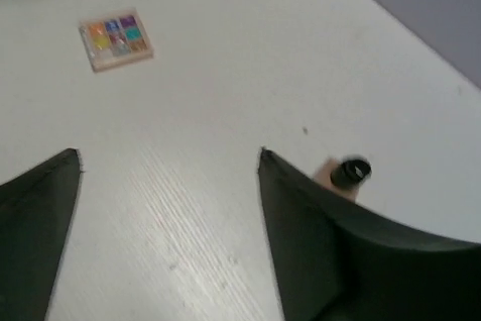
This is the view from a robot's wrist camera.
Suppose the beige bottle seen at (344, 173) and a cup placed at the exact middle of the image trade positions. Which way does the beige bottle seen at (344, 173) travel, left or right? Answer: left
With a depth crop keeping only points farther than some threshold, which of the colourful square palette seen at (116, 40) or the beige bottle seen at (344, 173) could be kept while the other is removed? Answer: the colourful square palette
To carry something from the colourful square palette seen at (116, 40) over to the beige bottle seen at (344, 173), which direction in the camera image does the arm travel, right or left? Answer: right
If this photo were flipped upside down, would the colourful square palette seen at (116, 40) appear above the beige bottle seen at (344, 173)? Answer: no
